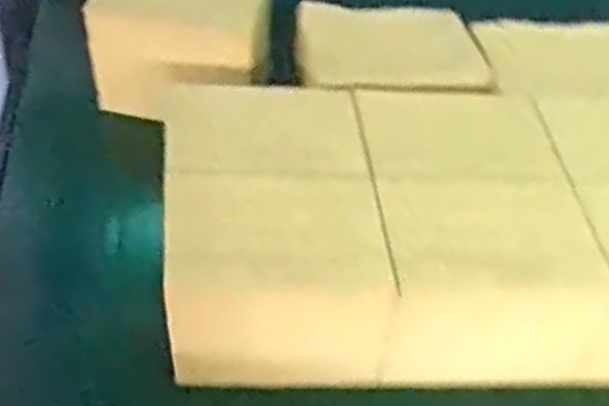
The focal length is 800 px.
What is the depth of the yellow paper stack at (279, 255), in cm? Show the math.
Edge pixels: (279, 88), (279, 386)
Real size: about 24.7 cm
Apparent size = 386 - 88 = 298 px
Depth = focal length * real size / apparent size = 800 * 24.7 / 298 = 66.3 cm
